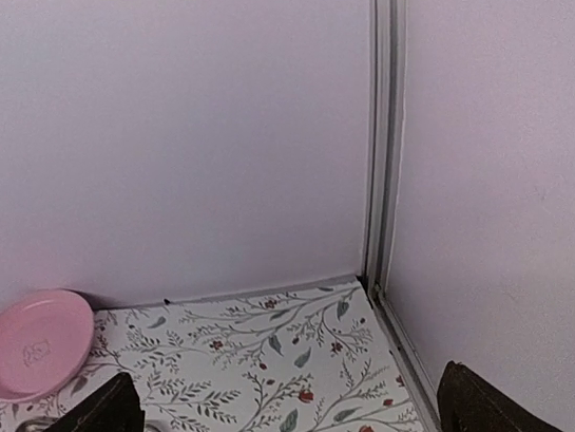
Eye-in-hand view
What depth would a depth sensor at the camera report for the point at 339,266 (cm)? A rough figure will do. Digits only.
Answer:
51
Which is closer: the point at 91,161, the point at 246,254?
Answer:
point at 91,161
Given the point at 172,3 and the point at 35,298, return the one farther from the camera.
Answer:
point at 35,298
Estimate the distance between the camera and the point at 97,141. Measure in cm. A rough figure will do. Digits only.
Answer:
36
